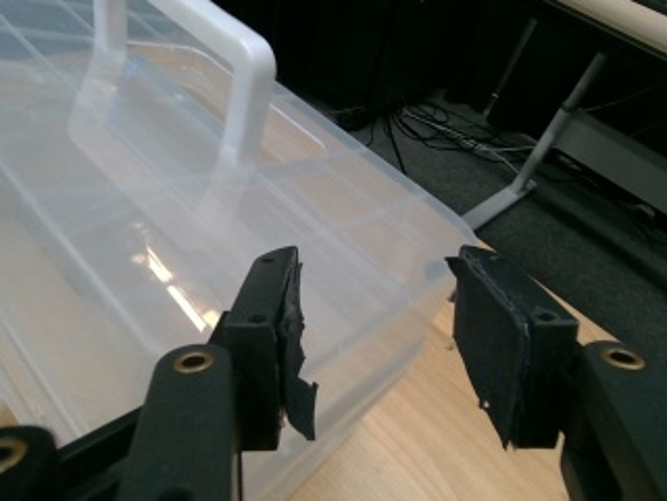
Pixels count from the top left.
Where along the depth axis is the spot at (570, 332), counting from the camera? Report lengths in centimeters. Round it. The depth of the spot at (570, 332) is 7 cm.
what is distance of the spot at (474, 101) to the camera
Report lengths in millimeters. The spot at (474, 101) is at a depth of 2106 mm.
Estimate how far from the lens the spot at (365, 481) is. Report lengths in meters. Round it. The spot at (365, 481) lies at roughly 0.31 m from the camera.
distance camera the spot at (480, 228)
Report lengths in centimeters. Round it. From where the picture was taken, the spot at (480, 228) is about 158 cm away.
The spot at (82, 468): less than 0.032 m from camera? No
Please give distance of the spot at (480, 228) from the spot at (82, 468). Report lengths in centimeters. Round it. The 3D distance between the spot at (480, 228) and the spot at (82, 468) comes to 162 cm.
